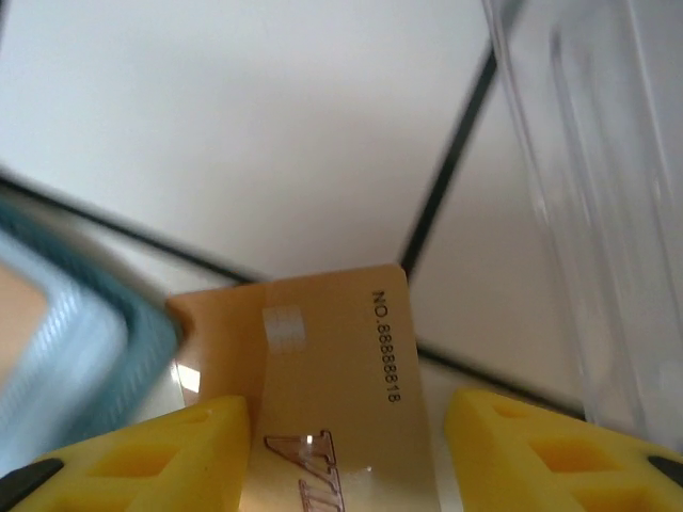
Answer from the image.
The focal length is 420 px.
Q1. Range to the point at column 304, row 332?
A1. About 3.6 inches

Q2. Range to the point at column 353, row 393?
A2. About 3.6 inches

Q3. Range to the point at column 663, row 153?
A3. About 3.1 inches

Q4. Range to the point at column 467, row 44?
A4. About 3.1 inches

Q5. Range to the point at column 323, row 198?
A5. About 3.4 inches

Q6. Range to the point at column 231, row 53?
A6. About 3.3 inches

